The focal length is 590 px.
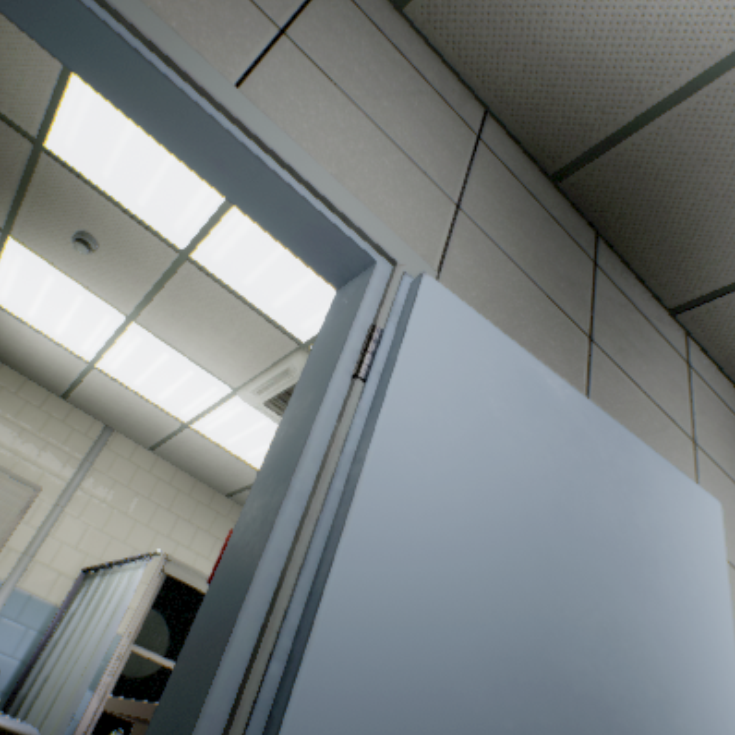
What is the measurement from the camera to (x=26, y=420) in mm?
5553

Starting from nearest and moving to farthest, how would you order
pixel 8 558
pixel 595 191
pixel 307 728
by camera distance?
pixel 307 728, pixel 595 191, pixel 8 558

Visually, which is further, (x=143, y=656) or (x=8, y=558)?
(x=143, y=656)

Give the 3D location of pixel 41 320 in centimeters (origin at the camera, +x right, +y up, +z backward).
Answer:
(-271, 38, -481)

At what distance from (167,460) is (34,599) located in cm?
177

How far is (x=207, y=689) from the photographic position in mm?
1030

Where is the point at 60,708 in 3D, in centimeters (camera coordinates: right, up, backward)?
(-198, -220, -367)

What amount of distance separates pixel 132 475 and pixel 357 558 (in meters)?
5.44

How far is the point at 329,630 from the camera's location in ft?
3.63

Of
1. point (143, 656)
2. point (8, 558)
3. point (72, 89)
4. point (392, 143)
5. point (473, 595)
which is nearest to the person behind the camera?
point (473, 595)

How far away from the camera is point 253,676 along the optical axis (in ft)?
3.49

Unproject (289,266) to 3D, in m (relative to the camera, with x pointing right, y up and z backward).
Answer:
(-0.49, 0.61, -3.60)

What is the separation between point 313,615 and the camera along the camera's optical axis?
1113 millimetres

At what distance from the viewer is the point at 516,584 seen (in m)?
1.44

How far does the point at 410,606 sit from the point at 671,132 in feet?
7.29

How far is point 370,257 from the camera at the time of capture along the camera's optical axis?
1.75 m

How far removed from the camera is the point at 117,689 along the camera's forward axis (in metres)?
5.35

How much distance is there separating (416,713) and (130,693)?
542 centimetres

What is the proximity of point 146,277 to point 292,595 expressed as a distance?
11.0 ft

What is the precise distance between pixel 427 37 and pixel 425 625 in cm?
222

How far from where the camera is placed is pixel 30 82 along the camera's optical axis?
308 centimetres

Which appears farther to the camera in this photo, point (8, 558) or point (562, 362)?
point (8, 558)

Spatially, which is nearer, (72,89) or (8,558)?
(72,89)
